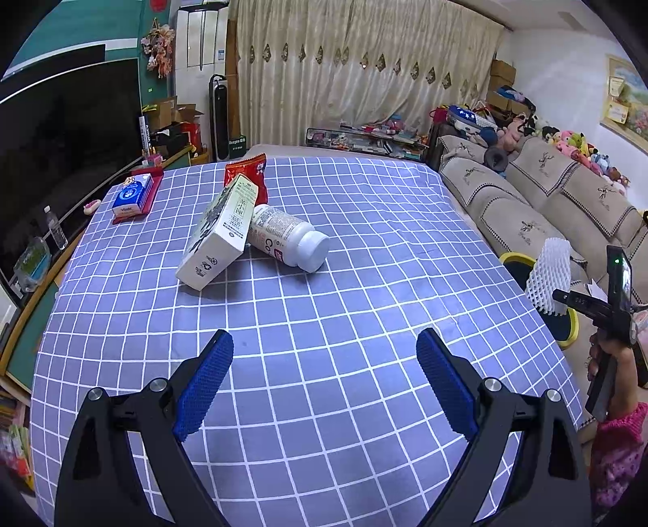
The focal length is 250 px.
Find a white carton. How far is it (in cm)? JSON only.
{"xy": [217, 242], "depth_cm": 18.7}
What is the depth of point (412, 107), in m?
2.260
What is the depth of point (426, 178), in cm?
46.6
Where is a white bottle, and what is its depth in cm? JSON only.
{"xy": [284, 236], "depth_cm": 23.2}
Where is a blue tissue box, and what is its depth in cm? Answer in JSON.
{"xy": [131, 198], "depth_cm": 29.1}
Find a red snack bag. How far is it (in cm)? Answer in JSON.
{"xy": [253, 167], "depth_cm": 32.6}
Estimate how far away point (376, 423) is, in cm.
15.2
